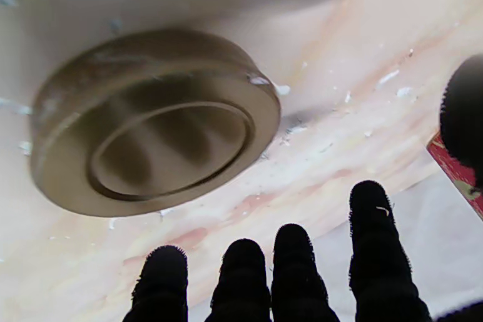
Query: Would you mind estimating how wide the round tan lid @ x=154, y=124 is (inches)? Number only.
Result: 3.2
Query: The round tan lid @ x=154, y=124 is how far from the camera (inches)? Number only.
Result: 4.5
